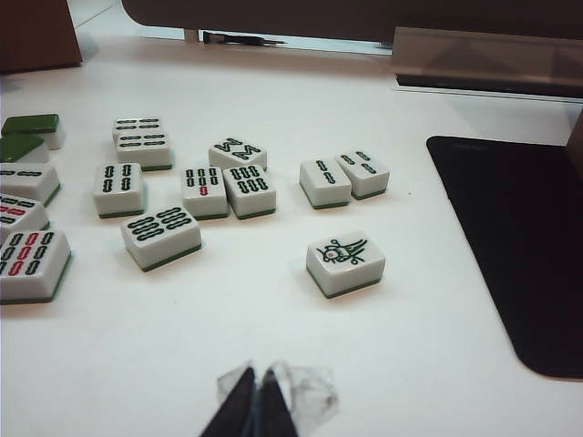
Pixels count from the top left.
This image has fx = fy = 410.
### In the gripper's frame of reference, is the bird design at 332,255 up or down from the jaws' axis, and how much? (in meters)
down by 0.071

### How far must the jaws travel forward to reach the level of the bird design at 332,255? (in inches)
6.2

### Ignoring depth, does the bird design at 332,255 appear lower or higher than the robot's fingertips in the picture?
higher

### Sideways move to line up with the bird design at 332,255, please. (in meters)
right by 0.030

